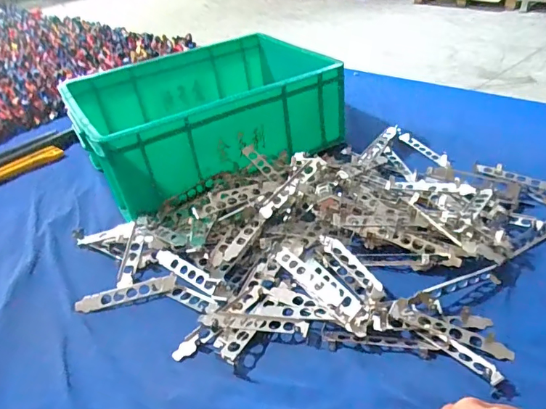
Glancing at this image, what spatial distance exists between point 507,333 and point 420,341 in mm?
88

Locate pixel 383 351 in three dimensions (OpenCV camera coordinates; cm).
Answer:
(10.8, 14.4, 43.5)

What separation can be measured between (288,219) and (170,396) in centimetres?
27.2

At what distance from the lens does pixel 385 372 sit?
1.363 feet

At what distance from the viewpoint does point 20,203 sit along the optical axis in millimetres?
787

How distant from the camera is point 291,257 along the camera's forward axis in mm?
548

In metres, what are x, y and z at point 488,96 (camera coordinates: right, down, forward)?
(0.452, -0.227, 0.919)

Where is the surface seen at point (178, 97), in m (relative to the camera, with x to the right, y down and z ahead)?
(-0.188, -0.216, 0.928)

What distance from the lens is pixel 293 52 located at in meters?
0.851

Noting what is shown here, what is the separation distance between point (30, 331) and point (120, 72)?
0.471 meters

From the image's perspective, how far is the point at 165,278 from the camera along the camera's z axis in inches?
22.17

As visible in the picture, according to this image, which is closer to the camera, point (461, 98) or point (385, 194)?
point (385, 194)

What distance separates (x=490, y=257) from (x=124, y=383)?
0.416 meters

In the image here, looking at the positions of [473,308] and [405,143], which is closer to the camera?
[473,308]

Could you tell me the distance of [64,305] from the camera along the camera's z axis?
22.12 inches

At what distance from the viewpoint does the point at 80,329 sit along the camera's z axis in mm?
534

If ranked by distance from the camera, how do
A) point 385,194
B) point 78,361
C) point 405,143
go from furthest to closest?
1. point 405,143
2. point 385,194
3. point 78,361

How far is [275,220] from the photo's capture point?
610 millimetres

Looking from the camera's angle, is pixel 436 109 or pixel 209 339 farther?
pixel 436 109

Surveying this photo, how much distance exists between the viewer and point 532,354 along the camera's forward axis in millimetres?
409

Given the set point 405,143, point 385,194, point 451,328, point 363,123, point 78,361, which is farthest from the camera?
point 363,123

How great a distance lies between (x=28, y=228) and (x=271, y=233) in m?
0.390

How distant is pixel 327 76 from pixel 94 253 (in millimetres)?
443
